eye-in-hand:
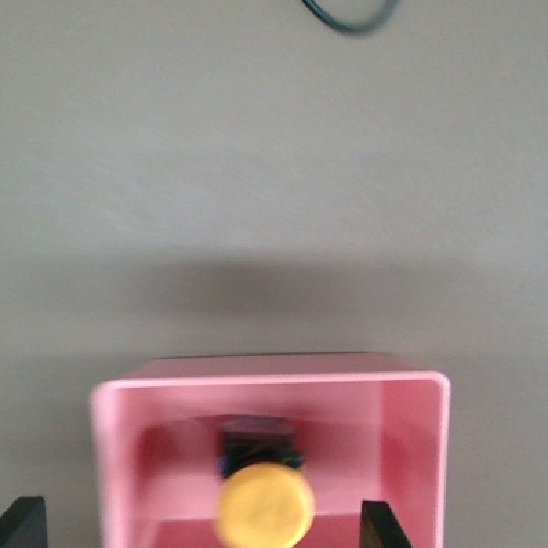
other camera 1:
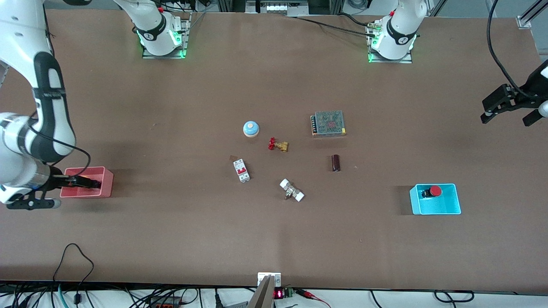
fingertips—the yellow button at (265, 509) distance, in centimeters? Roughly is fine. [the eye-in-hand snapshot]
6
